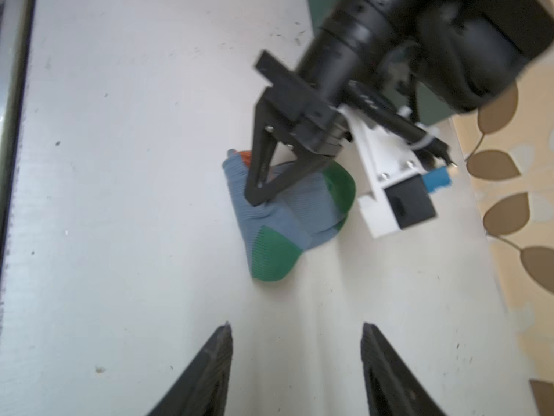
In this photo, of the grey-blue knit sock located at x=278, y=228 and the spot at pixel x=185, y=388, the one closer to the camera is the spot at pixel x=185, y=388.
From the look of it, the spot at pixel x=421, y=359 is 13 inches from the camera.
From where the picture was taken, the spot at pixel x=1, y=174 is about 7 inches away.
The distance from the camera to the spot at pixel x=52, y=370 is 7 inches.
The camera is separated from the spot at pixel x=11, y=114 by 7 inches.
The actual distance between the grey-blue knit sock located at x=278, y=228 and the spot at pixel x=421, y=359 is close to 11 inches.
